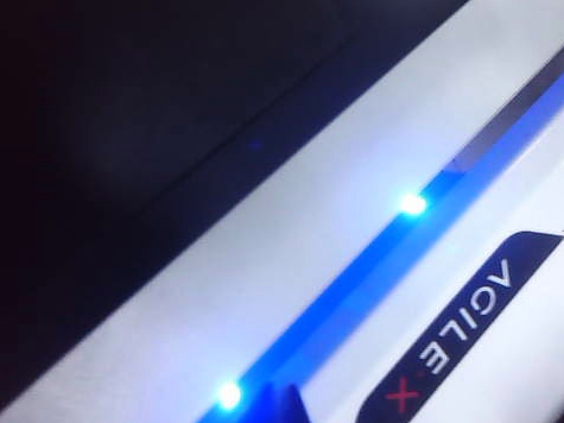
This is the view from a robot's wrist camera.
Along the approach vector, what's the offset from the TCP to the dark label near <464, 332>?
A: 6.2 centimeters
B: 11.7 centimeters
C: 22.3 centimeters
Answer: B
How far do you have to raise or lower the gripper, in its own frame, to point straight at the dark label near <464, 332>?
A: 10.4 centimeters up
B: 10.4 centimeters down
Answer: B
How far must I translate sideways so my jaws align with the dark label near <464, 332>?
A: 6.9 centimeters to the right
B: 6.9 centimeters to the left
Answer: A
